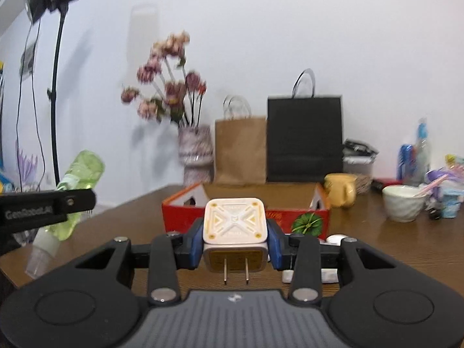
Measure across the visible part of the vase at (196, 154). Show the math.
Actual size ≈ 13.0 cm
Opposite edges: (179, 156), (213, 154)
Apparent size = √((213 - 179)² + (156 - 154)²) = 34 px
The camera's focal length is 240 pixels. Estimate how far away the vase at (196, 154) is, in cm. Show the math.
Depth = focal length · actual size / apparent size = 240 · 13.0 / 34 = 91.8 cm
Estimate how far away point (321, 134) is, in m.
0.746
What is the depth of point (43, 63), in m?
1.300
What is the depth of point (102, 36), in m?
1.086
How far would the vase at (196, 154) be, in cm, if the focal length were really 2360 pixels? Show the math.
Depth = focal length · actual size / apparent size = 2360 · 13.0 / 34 = 902.4 cm
